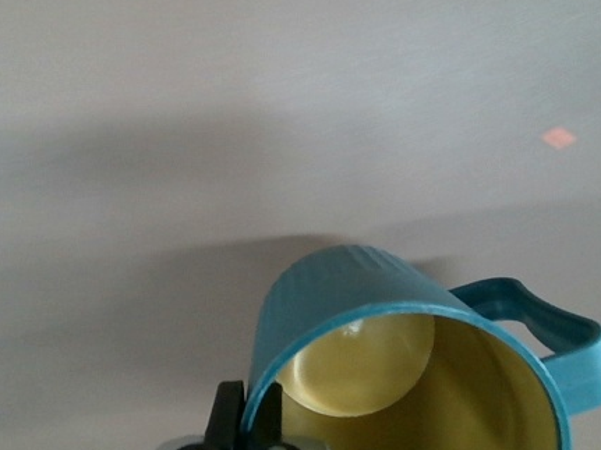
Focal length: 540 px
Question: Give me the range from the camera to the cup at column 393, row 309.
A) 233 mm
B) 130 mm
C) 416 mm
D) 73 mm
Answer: B) 130 mm

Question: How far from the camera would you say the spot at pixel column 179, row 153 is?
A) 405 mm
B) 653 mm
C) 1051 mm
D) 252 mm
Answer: D) 252 mm

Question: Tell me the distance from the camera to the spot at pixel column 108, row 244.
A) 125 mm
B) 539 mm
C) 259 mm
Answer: C) 259 mm

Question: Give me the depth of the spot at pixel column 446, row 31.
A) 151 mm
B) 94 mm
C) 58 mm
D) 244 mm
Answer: D) 244 mm

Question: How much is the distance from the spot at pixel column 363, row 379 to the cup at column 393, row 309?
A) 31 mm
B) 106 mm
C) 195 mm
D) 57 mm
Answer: B) 106 mm

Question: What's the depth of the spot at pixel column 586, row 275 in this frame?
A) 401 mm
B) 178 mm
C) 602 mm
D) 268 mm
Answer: D) 268 mm

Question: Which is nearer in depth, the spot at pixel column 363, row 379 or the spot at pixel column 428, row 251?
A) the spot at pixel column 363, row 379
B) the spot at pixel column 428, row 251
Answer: A) the spot at pixel column 363, row 379

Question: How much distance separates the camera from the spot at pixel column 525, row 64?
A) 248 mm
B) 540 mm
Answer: A) 248 mm

